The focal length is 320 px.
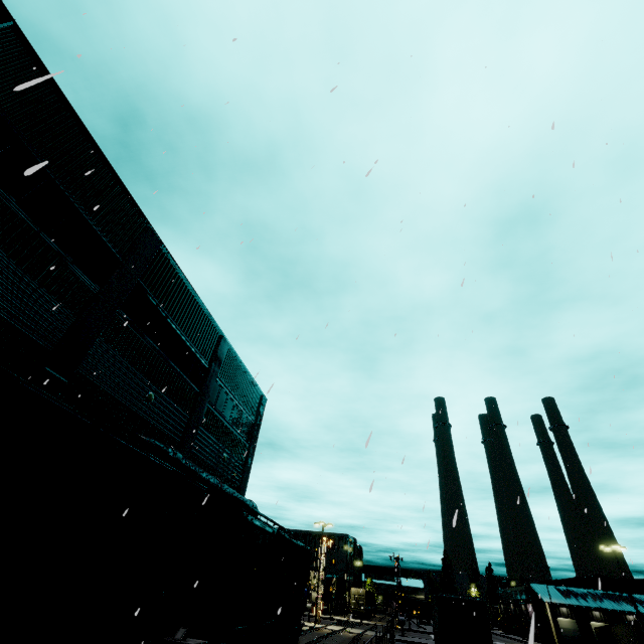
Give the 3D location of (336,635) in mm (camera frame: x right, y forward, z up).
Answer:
(1348, 29750, -28960)

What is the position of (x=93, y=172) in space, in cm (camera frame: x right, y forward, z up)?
(-868, 1220, 566)

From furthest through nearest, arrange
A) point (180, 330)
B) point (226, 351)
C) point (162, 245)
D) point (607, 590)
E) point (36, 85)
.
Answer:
1. point (607, 590)
2. point (226, 351)
3. point (180, 330)
4. point (162, 245)
5. point (36, 85)

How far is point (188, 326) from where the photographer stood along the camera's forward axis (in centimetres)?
1753

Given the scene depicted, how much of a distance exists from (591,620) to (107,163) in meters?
89.7

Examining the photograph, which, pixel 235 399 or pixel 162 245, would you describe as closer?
pixel 162 245

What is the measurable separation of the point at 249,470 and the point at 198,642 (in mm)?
14525

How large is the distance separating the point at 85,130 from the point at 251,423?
2004 cm

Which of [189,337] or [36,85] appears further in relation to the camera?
[189,337]

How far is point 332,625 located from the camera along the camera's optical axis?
39.0m

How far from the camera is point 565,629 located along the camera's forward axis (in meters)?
55.1

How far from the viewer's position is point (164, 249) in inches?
618

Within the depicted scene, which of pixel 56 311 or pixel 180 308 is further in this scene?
pixel 180 308

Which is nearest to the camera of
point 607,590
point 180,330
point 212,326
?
point 180,330

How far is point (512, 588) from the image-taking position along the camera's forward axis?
68.8 m

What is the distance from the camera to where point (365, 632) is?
118 feet

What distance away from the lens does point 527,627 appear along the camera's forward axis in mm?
61406

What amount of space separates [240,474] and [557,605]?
231 ft

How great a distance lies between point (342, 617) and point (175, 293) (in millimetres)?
70831

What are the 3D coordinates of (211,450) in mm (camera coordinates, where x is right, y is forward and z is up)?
(-6560, 19172, -7639)

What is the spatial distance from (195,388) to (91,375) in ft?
21.5

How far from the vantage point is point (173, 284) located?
54.0ft

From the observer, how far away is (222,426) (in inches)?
808
